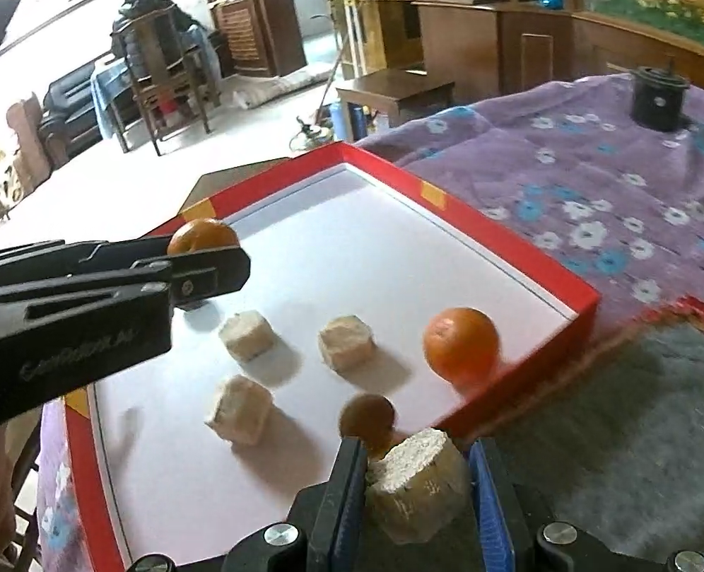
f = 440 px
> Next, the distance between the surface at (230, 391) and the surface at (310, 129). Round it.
Close to 196 centimeters.
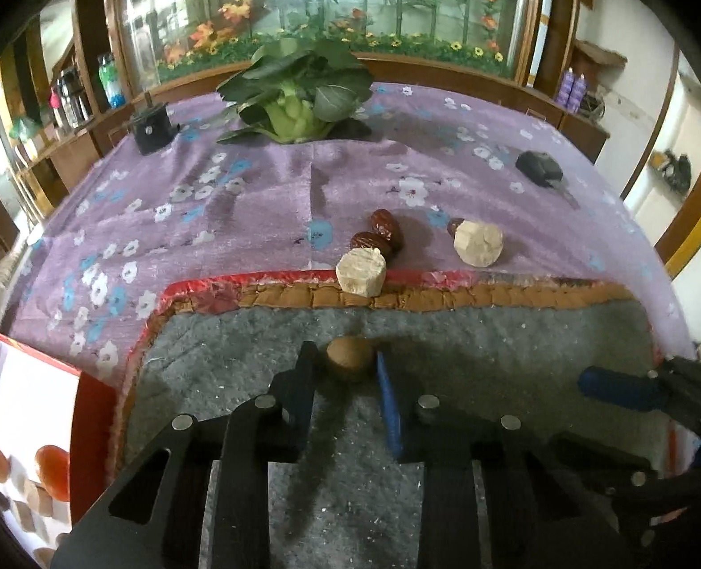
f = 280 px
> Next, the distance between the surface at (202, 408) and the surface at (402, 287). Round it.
Close to 12 centimeters.
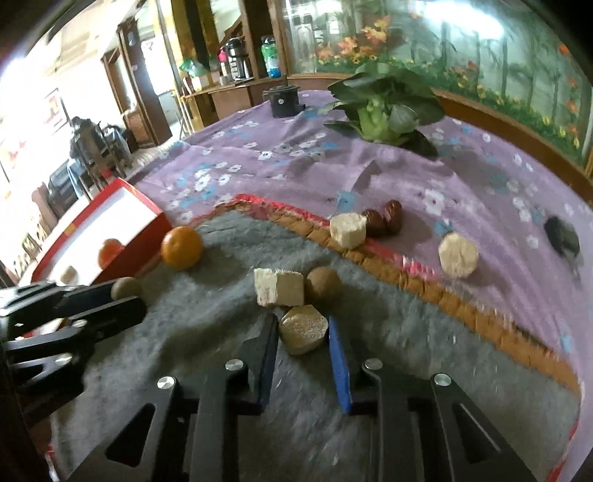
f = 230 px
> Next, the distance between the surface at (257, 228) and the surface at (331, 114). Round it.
Close to 33 centimeters.
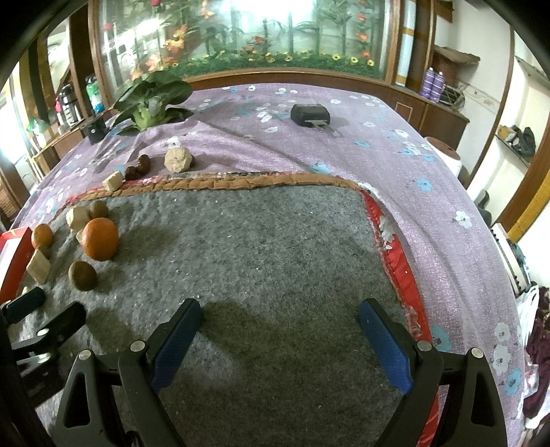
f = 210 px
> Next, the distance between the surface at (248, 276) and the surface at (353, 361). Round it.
Close to 8 centimeters.
